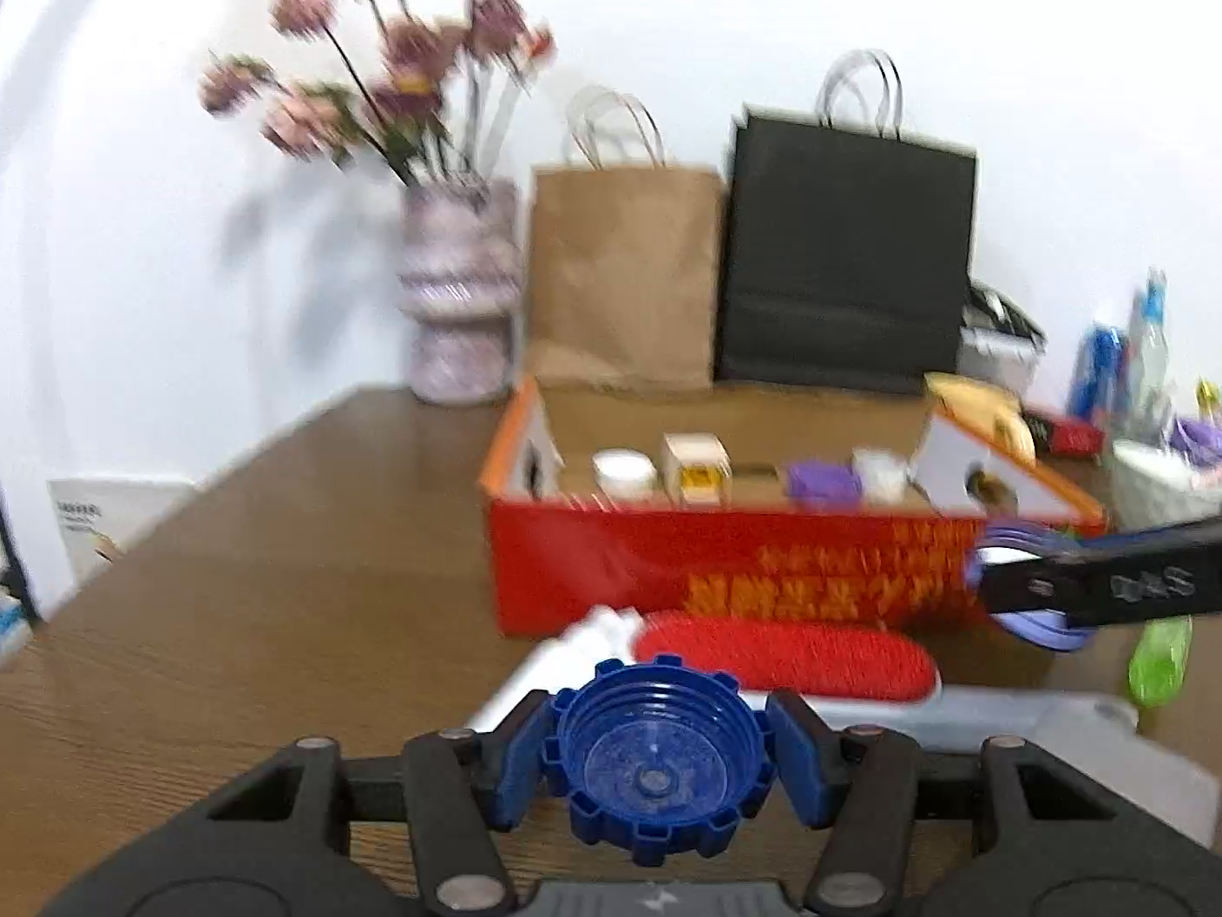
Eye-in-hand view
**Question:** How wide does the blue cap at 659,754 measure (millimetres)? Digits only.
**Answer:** 47

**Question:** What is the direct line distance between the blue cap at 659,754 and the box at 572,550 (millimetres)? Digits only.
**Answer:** 147

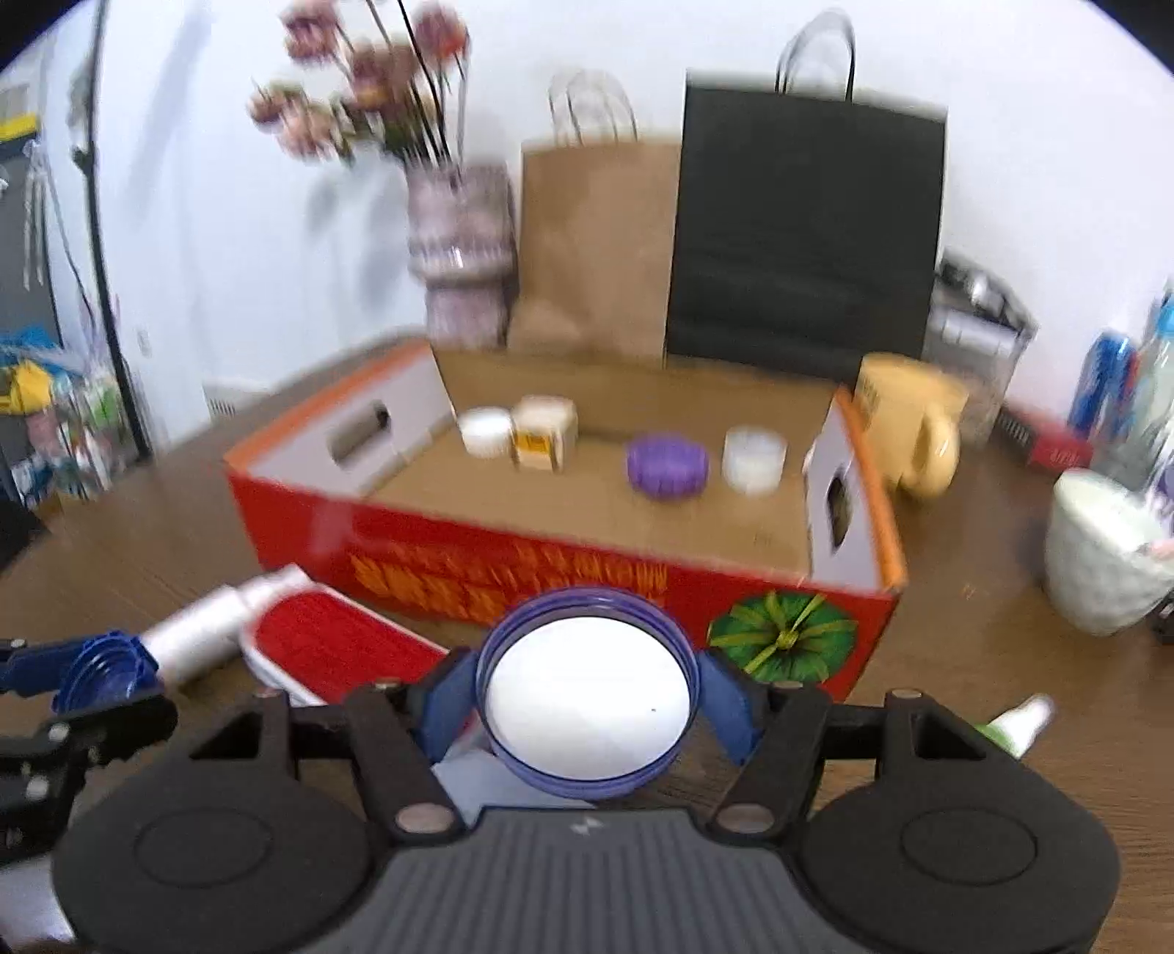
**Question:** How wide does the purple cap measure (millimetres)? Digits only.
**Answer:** 54

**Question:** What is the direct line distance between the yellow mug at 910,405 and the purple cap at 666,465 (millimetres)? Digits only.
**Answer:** 195

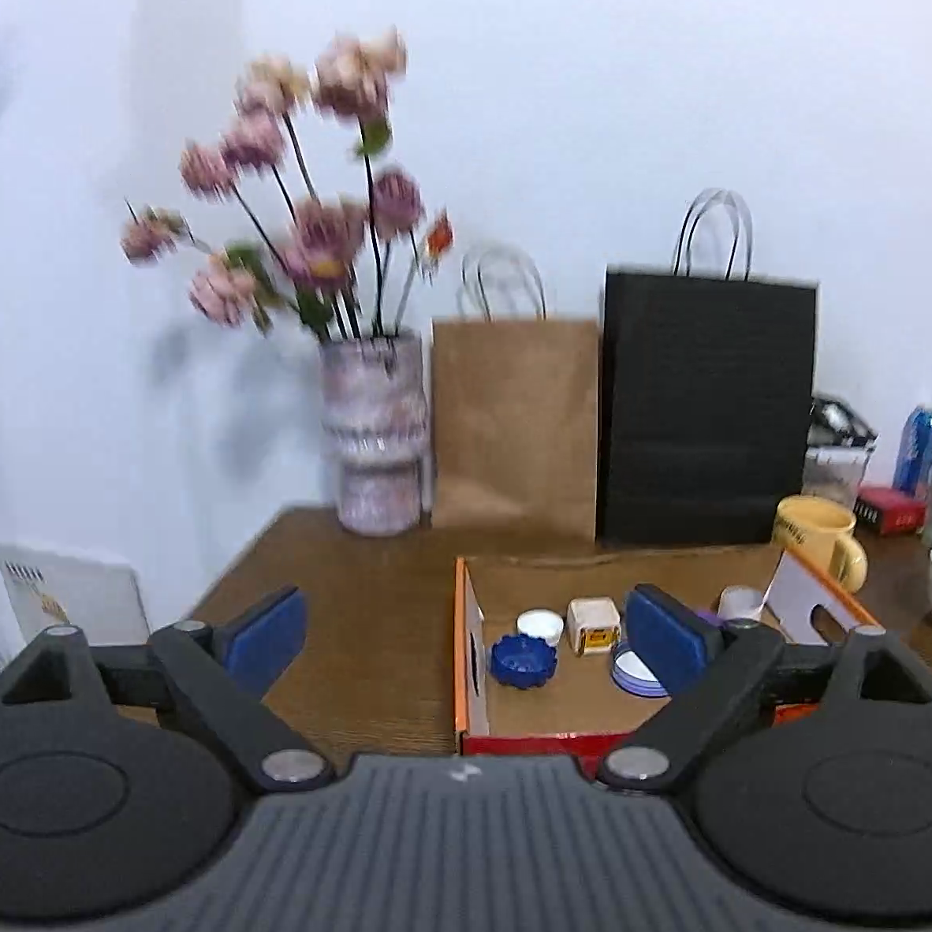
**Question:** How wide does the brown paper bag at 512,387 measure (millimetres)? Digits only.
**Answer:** 206

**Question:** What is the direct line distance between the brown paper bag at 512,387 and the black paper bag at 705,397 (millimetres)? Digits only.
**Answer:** 232

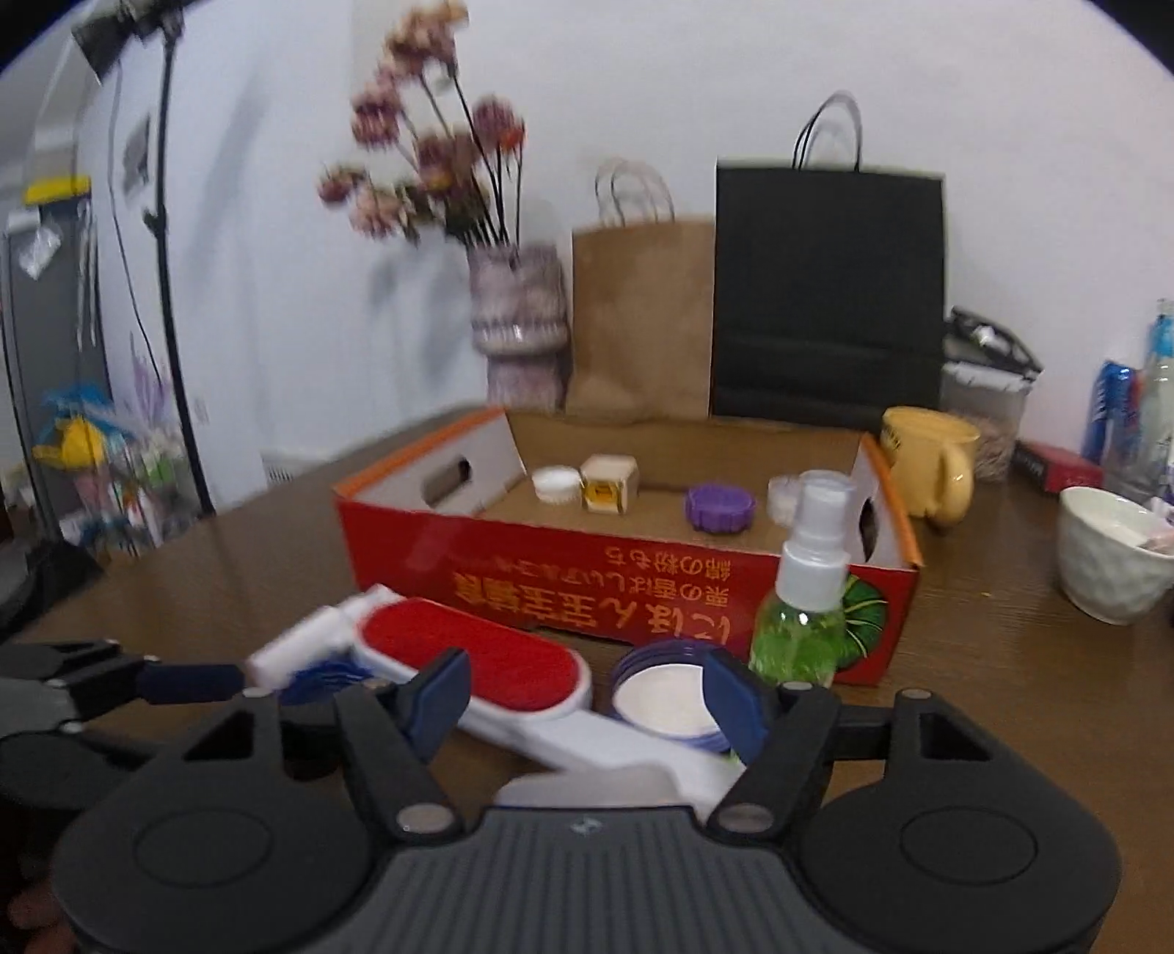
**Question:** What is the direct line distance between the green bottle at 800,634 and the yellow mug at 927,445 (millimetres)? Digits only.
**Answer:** 325

